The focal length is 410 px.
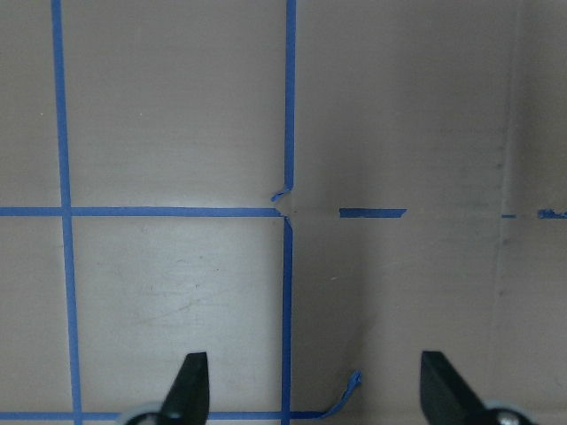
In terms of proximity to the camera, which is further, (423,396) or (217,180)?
(217,180)

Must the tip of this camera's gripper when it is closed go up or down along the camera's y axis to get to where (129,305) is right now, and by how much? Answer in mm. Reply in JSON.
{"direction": "down", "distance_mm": 47}

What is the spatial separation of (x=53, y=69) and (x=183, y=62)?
136mm

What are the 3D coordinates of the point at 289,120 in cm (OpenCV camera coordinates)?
(0.2, -9.8, 44.0)

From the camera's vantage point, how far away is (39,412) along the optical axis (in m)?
0.47

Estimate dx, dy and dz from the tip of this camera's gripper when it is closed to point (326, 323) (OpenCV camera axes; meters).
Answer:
(0.033, 0.070, 0.310)

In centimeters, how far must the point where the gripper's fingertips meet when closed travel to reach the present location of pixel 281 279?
30.2

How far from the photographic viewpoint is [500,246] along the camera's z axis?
18.31 inches

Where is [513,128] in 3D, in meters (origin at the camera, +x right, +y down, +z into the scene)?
(0.248, -0.092, 0.449)

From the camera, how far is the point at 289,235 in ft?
1.50

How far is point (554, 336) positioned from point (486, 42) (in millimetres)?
346

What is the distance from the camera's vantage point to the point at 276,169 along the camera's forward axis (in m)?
0.45

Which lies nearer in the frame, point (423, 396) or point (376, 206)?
point (423, 396)

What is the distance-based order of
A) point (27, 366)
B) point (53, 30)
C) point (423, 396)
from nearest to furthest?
point (423, 396) → point (53, 30) → point (27, 366)

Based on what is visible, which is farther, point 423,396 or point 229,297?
point 229,297

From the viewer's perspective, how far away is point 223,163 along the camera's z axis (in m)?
0.44

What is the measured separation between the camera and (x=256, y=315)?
1.529 feet

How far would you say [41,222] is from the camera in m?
0.45

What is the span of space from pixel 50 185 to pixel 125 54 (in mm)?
162

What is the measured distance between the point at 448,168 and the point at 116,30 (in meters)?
0.38

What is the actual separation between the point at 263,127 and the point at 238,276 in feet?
0.55

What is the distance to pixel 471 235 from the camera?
1.517ft

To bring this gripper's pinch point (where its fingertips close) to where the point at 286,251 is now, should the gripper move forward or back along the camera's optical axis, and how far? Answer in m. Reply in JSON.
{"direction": "forward", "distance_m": 0.298}

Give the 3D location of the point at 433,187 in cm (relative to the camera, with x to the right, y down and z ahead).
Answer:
(16.2, -2.8, 45.4)

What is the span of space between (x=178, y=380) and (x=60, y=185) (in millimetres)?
389

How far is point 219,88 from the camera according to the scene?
0.43m

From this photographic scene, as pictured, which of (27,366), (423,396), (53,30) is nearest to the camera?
(423,396)
